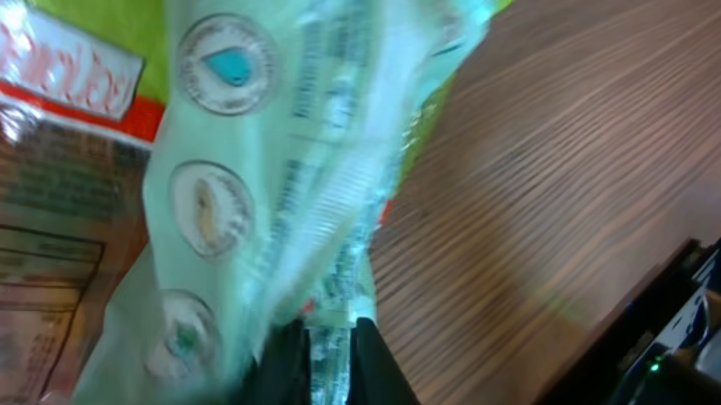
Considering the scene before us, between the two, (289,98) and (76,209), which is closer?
(289,98)

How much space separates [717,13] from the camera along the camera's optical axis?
0.876 feet

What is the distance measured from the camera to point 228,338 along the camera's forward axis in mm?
80

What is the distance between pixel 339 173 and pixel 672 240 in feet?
1.32

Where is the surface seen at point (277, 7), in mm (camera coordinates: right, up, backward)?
(-14, 32, -73)

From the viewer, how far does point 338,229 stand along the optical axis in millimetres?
85

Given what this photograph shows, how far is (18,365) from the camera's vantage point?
0.330 ft

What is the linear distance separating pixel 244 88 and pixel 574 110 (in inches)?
7.04

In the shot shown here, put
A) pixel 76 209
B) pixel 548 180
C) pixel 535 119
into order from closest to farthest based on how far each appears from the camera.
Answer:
pixel 76 209
pixel 535 119
pixel 548 180

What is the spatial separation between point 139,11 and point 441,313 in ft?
0.55

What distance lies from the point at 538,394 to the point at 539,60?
0.25m

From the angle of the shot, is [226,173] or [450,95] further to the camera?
[450,95]

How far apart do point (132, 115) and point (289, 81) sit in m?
0.04

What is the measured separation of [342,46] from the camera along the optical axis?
0.08 metres

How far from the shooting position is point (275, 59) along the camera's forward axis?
2.93 inches

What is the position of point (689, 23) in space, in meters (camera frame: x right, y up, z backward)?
(0.177, 0.097, -0.250)

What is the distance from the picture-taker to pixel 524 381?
11.87 inches

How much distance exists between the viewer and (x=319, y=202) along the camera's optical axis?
0.08 m

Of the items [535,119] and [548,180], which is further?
[548,180]

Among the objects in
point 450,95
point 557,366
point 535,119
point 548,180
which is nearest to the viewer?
point 450,95

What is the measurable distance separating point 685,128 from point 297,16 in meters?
0.32

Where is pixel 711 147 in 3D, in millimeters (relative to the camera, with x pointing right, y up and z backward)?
(267, 42, -358)

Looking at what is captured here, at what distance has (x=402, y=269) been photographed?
0.18 meters
